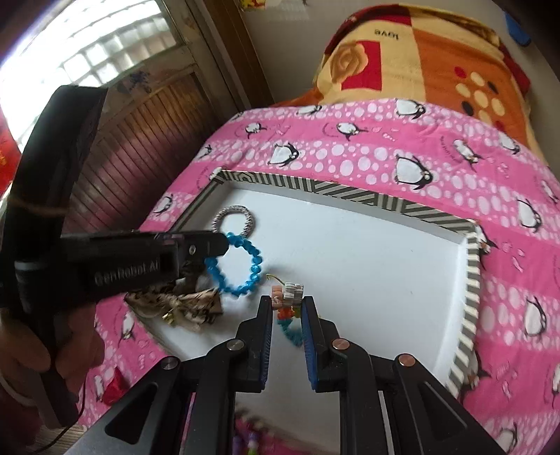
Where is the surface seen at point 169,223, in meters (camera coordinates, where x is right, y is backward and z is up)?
(-0.181, -0.312, 0.040)

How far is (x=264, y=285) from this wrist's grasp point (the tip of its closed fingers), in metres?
0.086

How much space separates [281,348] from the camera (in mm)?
176

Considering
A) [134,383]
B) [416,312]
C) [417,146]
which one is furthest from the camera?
[417,146]

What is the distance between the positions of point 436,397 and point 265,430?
12.2cm

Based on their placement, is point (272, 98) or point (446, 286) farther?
point (272, 98)

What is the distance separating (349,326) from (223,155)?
34.4cm

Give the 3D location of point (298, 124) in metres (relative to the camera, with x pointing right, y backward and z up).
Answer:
(0.029, -0.347, 0.225)

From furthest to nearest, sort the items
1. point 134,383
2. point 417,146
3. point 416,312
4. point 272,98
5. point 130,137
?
point 272,98 > point 130,137 > point 417,146 > point 134,383 > point 416,312

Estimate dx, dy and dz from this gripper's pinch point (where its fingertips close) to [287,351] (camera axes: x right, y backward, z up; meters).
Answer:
(0.004, -0.043, -0.053)

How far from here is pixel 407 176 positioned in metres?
0.226

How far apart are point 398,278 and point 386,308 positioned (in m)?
0.032

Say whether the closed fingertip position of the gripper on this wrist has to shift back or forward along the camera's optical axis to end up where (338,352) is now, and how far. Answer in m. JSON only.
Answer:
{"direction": "back", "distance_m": 0.056}

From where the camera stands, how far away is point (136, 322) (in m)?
0.235

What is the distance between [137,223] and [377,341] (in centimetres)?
55.7

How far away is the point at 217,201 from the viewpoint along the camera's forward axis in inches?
11.84

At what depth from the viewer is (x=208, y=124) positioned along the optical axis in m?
0.544

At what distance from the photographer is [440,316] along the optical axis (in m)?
0.148

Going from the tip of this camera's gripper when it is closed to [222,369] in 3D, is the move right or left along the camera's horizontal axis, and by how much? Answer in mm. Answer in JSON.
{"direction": "left", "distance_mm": 21}

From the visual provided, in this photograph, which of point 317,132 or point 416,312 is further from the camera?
point 317,132

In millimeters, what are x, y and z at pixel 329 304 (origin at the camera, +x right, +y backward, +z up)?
(43, -186, -50)

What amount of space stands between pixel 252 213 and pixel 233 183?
67 millimetres

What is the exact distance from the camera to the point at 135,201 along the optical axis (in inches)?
17.14

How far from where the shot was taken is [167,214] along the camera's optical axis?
0.322 metres

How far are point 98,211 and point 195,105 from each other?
38.2cm

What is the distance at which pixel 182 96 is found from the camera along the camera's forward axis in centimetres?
42.8
